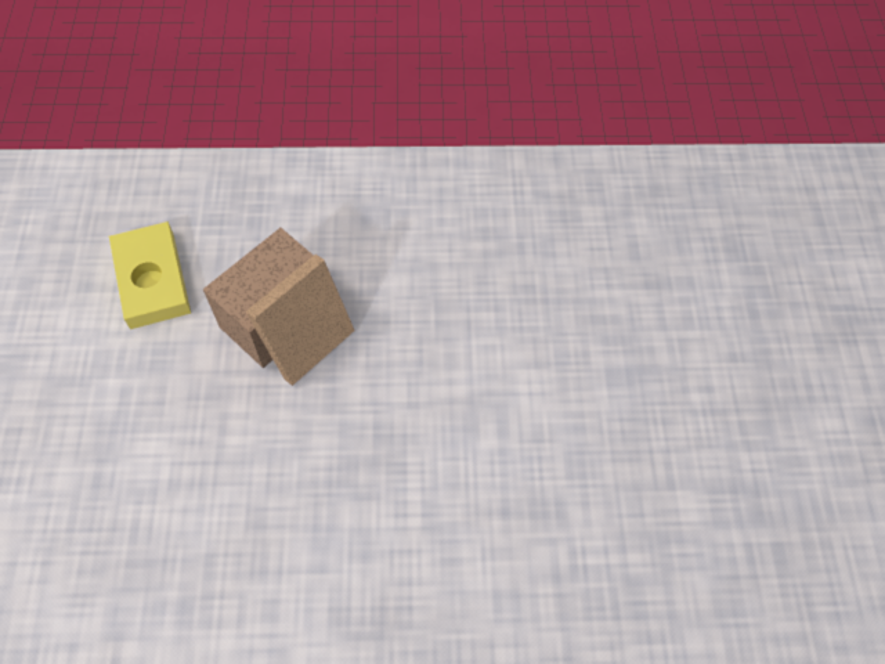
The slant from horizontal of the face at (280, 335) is 73°.
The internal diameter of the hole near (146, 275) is 2.2 cm.
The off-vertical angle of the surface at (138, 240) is 90°.
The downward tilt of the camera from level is 62°.
